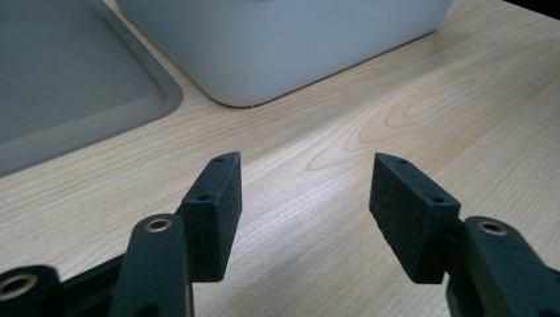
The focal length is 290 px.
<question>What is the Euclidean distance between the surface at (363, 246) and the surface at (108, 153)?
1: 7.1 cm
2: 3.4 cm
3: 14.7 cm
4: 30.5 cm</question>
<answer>3: 14.7 cm</answer>
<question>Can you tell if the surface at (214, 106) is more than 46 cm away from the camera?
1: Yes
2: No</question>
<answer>2: No</answer>
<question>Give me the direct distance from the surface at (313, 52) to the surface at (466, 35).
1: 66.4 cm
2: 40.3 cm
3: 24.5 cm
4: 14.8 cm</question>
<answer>3: 24.5 cm</answer>
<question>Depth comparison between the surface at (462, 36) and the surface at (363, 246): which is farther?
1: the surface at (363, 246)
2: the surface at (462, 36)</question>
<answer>2: the surface at (462, 36)</answer>
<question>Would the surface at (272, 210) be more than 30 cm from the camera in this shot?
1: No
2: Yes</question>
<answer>1: No</answer>
